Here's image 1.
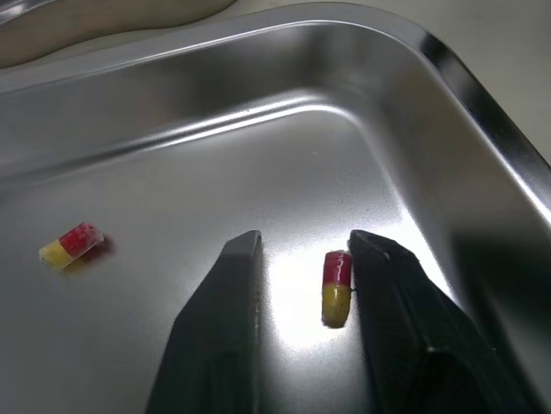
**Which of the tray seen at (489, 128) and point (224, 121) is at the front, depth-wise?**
the tray seen at (489, 128)

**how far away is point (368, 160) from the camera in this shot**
11.9 centimetres

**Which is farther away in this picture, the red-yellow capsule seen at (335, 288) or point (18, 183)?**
point (18, 183)

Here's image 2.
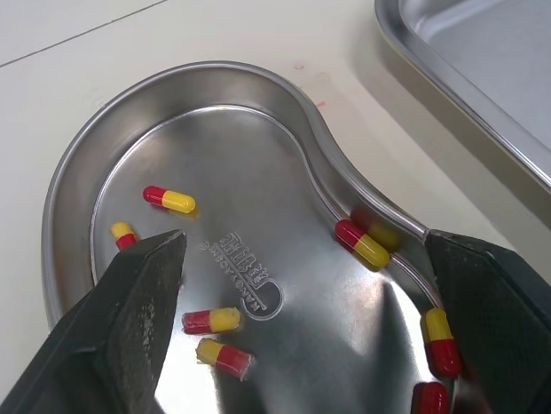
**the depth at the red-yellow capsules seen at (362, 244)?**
12.3 centimetres

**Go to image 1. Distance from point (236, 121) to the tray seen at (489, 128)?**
8.3 centimetres

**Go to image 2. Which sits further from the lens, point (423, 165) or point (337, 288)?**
point (423, 165)

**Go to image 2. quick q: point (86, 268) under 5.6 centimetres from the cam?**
no

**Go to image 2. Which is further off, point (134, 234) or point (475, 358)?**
point (134, 234)

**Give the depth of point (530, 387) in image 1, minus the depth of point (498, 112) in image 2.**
-4.5 centimetres

